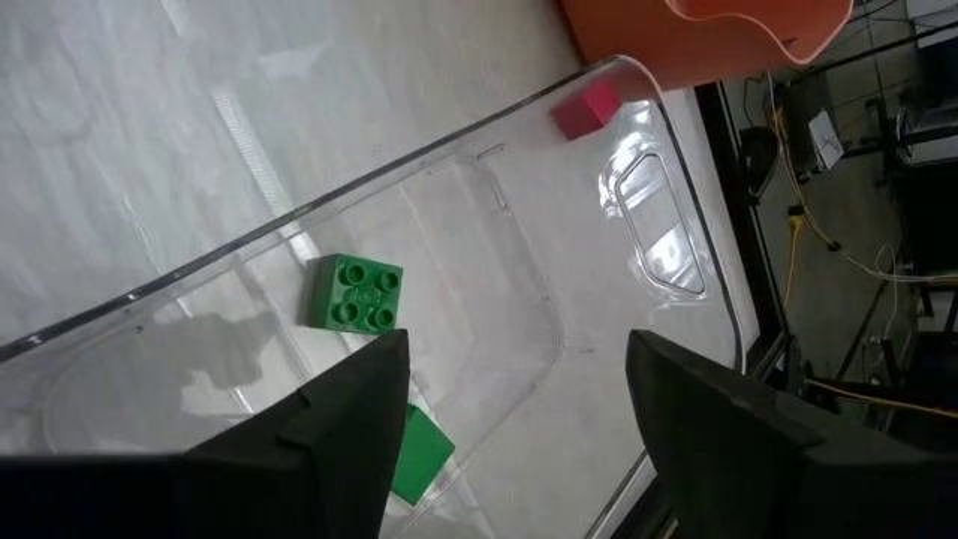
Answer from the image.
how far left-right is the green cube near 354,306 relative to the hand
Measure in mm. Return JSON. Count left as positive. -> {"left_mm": 65}
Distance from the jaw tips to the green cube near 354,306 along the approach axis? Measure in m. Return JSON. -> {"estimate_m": 0.099}
